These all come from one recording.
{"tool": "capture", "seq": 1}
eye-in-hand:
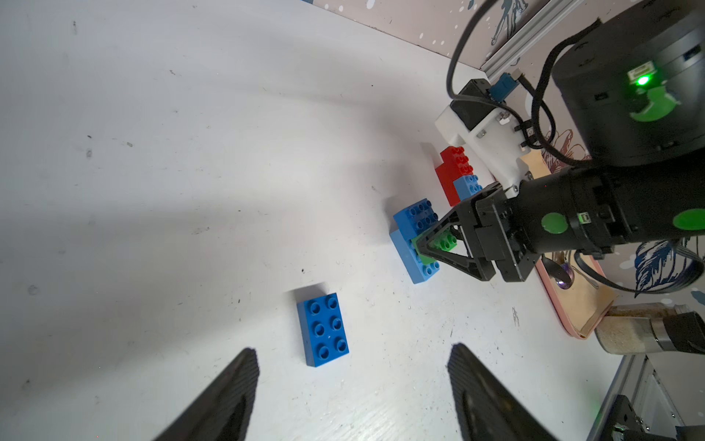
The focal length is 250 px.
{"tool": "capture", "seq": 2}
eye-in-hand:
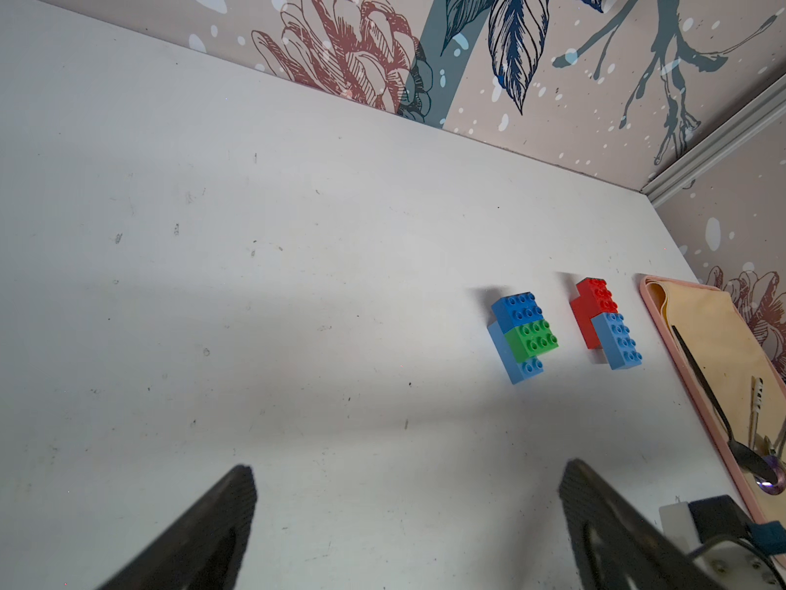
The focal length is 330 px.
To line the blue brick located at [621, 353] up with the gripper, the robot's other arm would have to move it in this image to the left.
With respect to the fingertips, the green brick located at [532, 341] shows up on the right side of the frame.
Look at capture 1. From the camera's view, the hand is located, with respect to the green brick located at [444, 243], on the left.
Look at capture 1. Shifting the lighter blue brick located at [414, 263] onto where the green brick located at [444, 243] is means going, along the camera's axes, 28 millimetres right, 23 millimetres up and 17 millimetres back.
